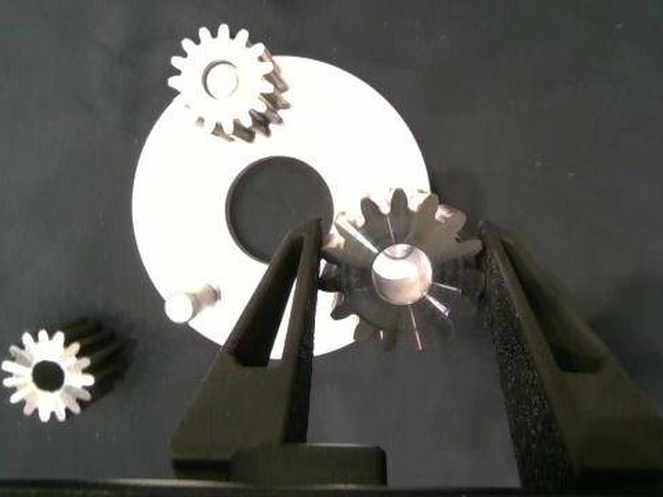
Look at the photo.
Depth of the white disc at (181, 180) from the viewer?
=> 206 millimeters
What distance separates the surface at (131, 229) from the camera?
=> 220 millimeters
Next: depth of the surface at (156, 79) minus depth of the surface at (582, 474).
=> 150 millimeters
